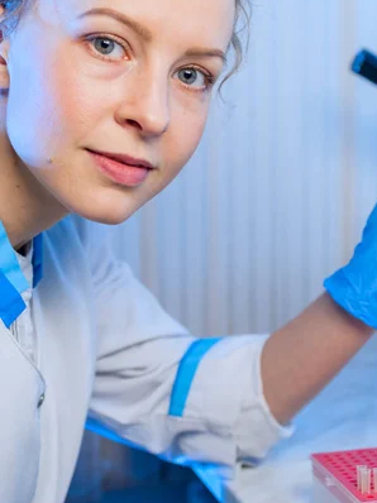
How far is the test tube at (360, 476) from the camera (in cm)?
93.0
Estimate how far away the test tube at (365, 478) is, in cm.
92.1
